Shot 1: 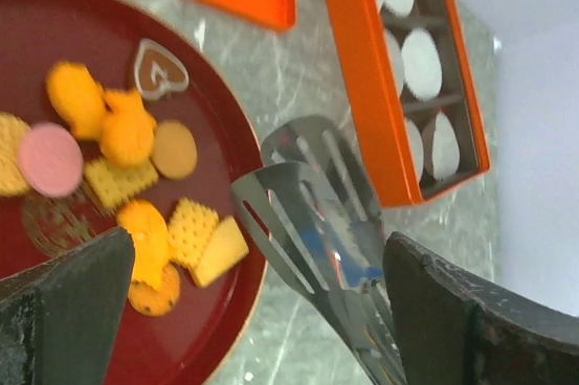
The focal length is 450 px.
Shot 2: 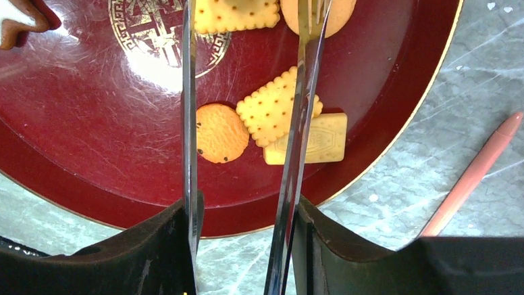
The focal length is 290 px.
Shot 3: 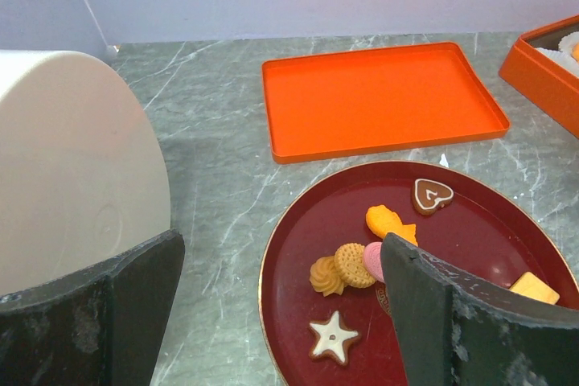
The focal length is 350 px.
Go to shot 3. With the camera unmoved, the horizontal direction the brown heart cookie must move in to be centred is left.
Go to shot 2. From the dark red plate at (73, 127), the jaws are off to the right as seen in the photo.
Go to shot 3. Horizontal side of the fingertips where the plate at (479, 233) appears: right
